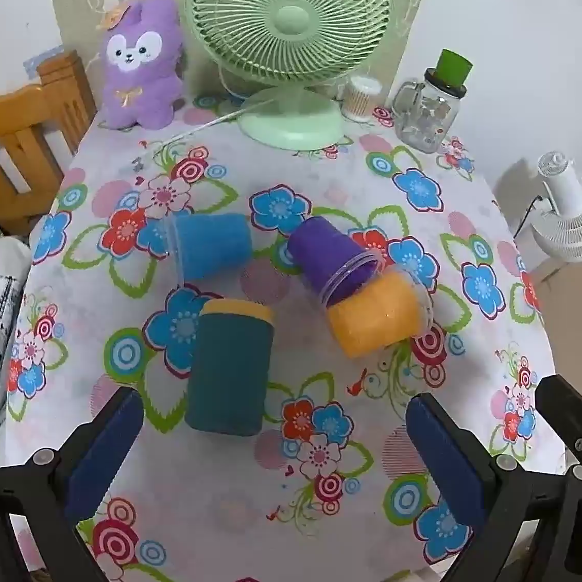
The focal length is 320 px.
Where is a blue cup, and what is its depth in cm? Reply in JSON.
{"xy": [205, 245], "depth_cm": 28.7}
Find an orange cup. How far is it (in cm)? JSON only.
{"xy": [391, 308], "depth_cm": 26.8}
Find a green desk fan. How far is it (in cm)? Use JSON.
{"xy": [300, 29], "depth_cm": 22.7}
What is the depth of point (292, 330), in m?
0.32
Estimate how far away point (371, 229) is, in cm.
37.9
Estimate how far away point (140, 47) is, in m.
0.32
